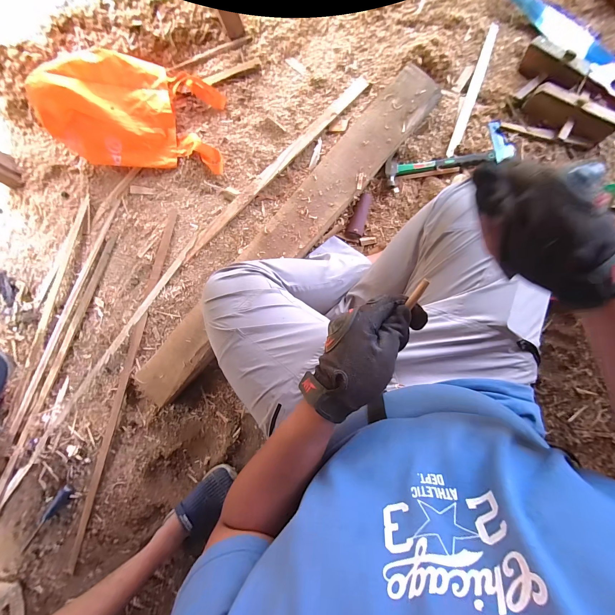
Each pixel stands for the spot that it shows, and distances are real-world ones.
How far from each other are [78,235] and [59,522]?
0.84 m

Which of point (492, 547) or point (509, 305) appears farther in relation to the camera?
point (509, 305)

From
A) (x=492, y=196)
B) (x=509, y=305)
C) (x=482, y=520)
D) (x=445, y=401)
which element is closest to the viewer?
(x=482, y=520)

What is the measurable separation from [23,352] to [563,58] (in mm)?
1648

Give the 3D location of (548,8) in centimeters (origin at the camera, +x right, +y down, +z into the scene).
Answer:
(59.1, -73.5, 67.5)

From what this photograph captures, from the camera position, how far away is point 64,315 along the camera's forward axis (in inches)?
33.00

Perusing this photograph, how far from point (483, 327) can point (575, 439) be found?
0.46 meters

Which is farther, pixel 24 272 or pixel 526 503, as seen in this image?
pixel 24 272

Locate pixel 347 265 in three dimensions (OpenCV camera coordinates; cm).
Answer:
(9.2, -9.6, 63.4)

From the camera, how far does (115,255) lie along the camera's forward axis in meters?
0.84

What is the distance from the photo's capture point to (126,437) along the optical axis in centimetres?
78.8

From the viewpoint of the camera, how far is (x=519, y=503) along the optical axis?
0.20 m

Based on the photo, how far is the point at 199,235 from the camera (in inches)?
31.73

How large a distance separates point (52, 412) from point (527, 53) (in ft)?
5.30

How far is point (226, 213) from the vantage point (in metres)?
0.80

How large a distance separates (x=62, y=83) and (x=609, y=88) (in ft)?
4.39

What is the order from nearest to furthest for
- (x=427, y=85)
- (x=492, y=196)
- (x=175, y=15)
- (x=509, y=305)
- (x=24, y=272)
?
(x=492, y=196), (x=509, y=305), (x=427, y=85), (x=175, y=15), (x=24, y=272)

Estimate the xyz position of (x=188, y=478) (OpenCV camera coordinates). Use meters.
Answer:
(-0.332, 0.475, 0.765)

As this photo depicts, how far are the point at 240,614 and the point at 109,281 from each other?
89.4 cm

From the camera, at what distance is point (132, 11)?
2.535 ft

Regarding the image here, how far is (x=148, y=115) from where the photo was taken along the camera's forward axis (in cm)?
79.9

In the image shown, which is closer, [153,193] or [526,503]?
[526,503]

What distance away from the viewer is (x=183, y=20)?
794mm
